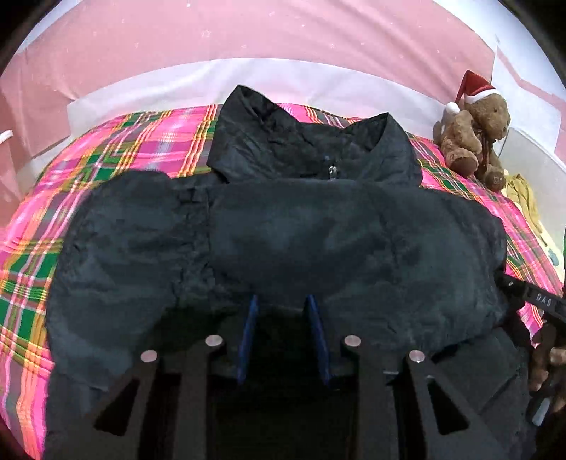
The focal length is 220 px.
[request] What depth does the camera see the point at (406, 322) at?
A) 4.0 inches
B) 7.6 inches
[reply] A) 4.0 inches
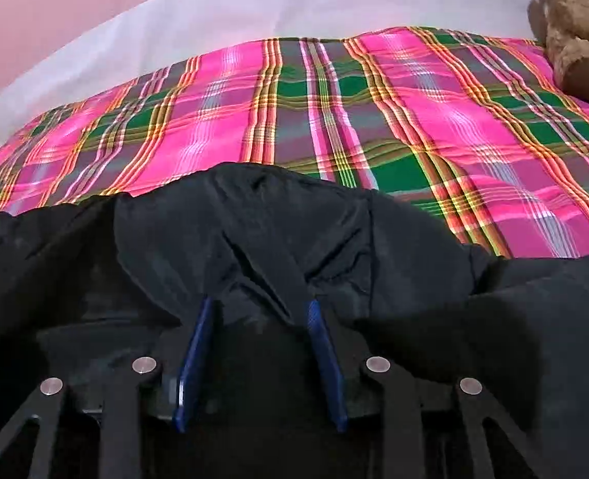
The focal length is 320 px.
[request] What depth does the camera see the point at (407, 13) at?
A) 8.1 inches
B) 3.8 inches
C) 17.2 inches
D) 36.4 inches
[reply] C) 17.2 inches
